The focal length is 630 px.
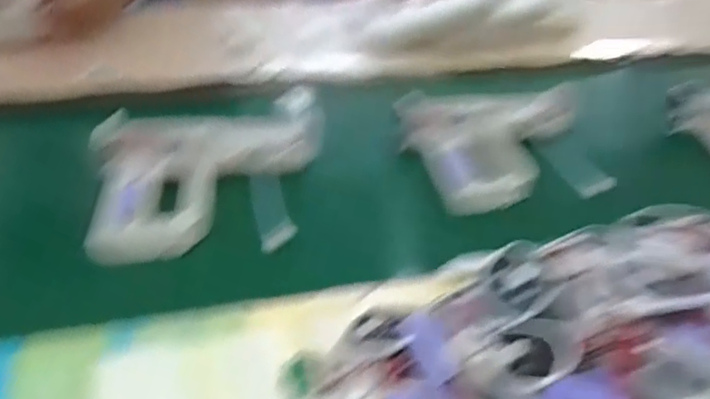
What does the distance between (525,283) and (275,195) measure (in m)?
0.259

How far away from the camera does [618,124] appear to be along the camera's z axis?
31.85 inches

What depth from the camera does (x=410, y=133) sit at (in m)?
0.715

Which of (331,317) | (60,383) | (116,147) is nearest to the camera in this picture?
(60,383)

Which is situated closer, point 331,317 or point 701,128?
point 331,317

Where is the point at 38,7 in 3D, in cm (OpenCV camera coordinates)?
(-44.5, -26.9, 88.1)

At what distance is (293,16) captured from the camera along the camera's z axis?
3.761ft

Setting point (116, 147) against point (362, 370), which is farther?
point (116, 147)

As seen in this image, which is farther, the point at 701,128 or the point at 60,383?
the point at 701,128

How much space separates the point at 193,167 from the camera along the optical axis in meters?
0.615

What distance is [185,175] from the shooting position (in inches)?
23.90

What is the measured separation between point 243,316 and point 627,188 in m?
0.475

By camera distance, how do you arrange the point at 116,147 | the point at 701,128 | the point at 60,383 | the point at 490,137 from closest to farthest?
the point at 60,383 → the point at 116,147 → the point at 490,137 → the point at 701,128

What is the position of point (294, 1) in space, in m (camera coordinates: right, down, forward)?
(-0.118, -0.386, 1.222)

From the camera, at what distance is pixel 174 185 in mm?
597

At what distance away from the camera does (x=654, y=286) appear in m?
0.432

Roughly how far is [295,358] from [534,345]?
0.540 feet

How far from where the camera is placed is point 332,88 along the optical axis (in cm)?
70.5

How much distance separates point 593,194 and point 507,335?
31.3 centimetres

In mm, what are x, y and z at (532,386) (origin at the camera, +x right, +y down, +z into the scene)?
(111, 117, 391)

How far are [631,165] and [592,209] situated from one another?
11.7 centimetres

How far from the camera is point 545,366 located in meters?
0.402

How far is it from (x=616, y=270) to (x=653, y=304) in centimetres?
6.0
